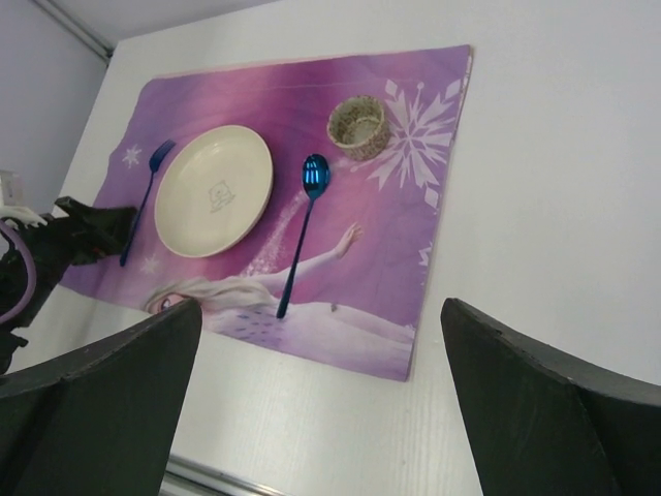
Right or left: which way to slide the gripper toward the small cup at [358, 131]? I'm going with right.
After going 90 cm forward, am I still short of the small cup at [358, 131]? no
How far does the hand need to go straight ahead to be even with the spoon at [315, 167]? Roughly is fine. Something like 32 cm.
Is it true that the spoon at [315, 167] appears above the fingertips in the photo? Yes.
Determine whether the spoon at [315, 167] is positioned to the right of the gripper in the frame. no
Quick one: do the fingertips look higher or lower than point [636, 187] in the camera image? The fingertips are lower in the camera image.
